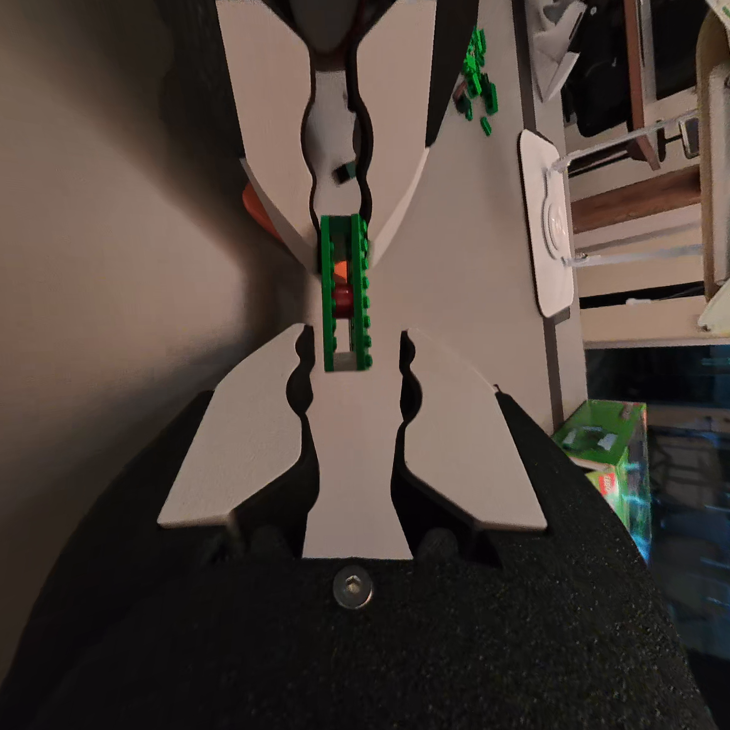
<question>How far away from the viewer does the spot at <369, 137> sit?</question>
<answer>It's roughly 122 millimetres from the lens.</answer>
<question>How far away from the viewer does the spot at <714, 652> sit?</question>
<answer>It's roughly 2770 millimetres from the lens.</answer>
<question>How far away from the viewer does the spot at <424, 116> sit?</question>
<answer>It's roughly 119 millimetres from the lens.</answer>
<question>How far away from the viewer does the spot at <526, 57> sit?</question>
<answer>It's roughly 412 millimetres from the lens.</answer>
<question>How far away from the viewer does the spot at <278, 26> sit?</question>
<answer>It's roughly 98 millimetres from the lens.</answer>
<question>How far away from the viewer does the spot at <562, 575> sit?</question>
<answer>It's roughly 56 millimetres from the lens.</answer>
